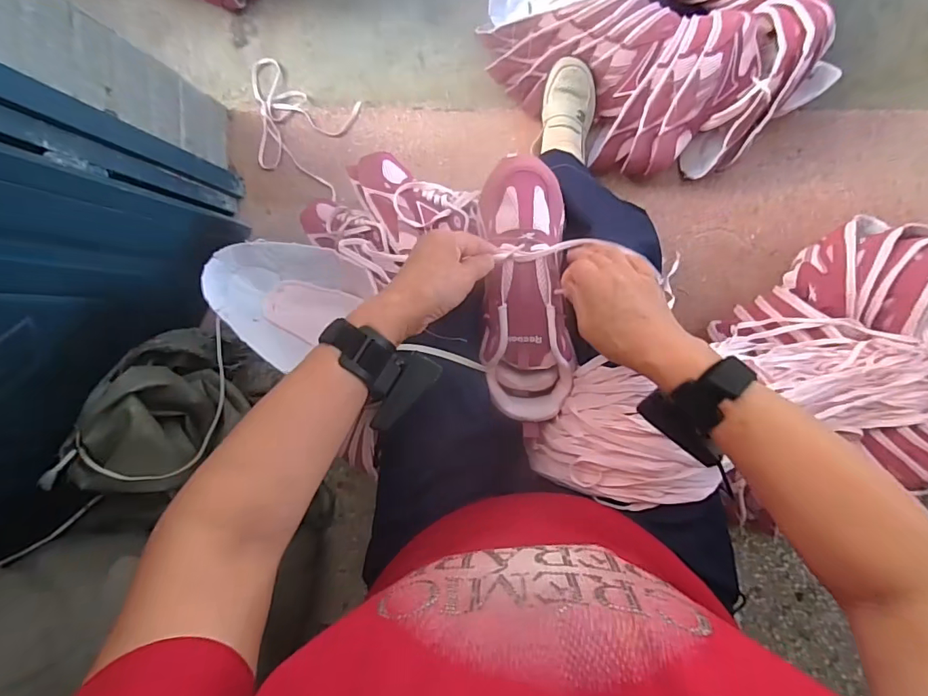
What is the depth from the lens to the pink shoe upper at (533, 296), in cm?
48.0
